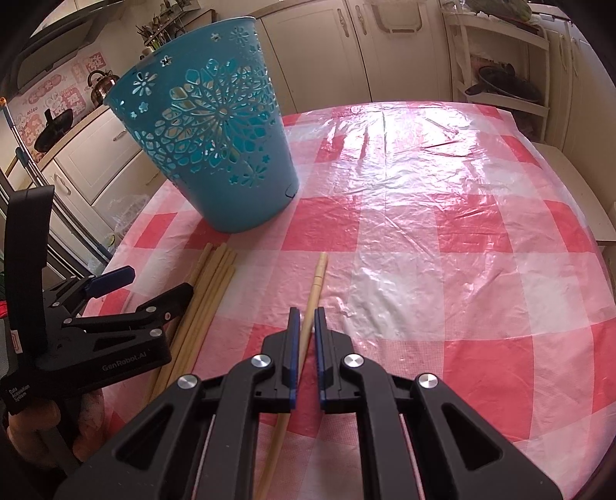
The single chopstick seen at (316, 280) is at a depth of 14.9 centimeters.
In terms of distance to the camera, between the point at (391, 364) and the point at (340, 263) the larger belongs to the point at (340, 263).
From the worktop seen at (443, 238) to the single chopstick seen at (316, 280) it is 8.9 centimeters.
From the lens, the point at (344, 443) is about 8.6 centimeters away.
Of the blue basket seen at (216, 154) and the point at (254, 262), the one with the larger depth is the point at (254, 262).
